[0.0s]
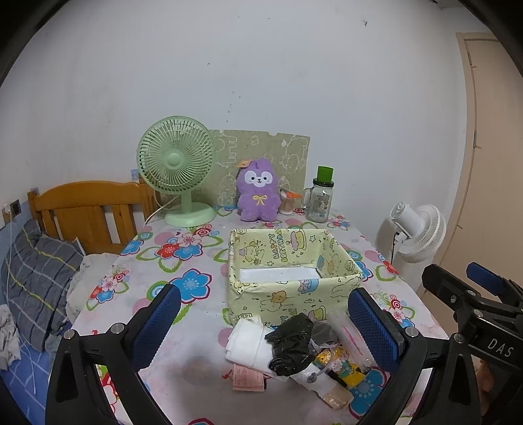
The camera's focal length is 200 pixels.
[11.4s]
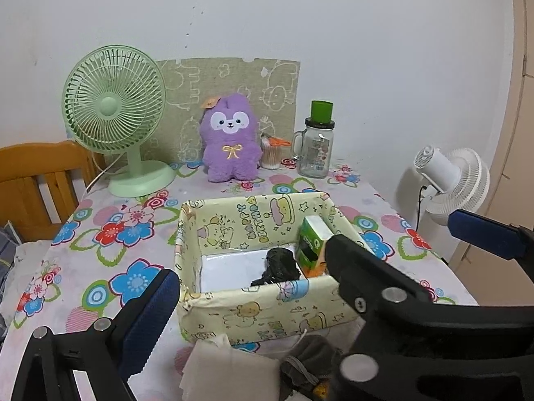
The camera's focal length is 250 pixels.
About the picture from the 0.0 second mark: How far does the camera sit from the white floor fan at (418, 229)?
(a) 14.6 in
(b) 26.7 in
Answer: b
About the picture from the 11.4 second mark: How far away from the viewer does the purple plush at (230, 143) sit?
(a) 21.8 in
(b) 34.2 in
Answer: a
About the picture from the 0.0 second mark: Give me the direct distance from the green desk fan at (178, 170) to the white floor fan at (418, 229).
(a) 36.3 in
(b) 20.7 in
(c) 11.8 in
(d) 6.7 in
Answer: a
